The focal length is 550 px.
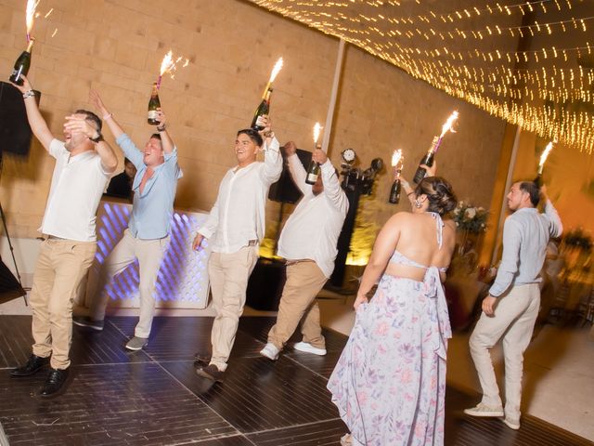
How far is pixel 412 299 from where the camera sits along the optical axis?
2.79m

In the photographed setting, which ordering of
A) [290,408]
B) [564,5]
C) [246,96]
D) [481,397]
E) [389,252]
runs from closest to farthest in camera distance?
[389,252], [290,408], [481,397], [246,96], [564,5]

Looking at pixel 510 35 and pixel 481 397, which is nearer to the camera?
pixel 481 397

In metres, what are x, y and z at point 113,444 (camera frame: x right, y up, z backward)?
(-0.91, -1.10, -2.73)

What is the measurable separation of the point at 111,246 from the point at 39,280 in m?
1.75

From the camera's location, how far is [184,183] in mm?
6438

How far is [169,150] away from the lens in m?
3.98

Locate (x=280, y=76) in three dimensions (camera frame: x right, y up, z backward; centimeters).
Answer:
(-21, 188, -707)

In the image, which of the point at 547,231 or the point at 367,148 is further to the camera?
the point at 367,148

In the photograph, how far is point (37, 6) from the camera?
5.20 metres

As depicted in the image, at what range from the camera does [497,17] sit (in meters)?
10.1

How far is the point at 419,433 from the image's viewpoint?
2.77 m

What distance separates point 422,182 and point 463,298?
3924mm

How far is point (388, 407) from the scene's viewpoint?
2760 millimetres

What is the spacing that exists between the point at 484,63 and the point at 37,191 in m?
7.70

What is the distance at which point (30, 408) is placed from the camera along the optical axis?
2.95m

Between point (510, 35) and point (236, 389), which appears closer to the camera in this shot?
point (236, 389)

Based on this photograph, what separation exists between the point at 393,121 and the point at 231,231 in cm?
555

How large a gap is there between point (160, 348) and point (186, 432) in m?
1.39

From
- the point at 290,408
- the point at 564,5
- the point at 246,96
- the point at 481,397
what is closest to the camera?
the point at 290,408

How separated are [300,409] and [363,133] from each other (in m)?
5.47

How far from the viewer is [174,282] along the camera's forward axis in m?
5.41

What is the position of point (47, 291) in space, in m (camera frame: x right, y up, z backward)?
(-1.49, -0.41, -3.28)
